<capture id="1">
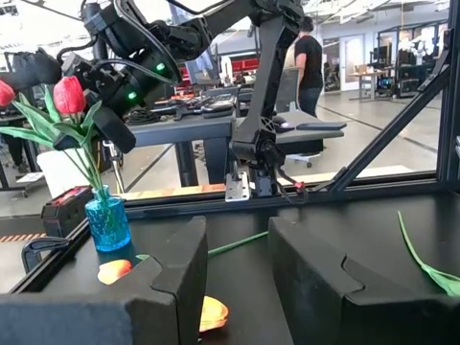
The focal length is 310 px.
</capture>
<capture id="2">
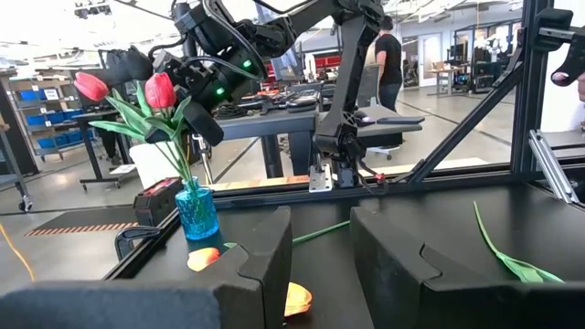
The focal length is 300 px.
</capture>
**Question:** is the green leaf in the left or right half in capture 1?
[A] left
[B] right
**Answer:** [A]

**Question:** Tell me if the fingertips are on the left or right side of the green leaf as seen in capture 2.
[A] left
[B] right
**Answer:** [B]

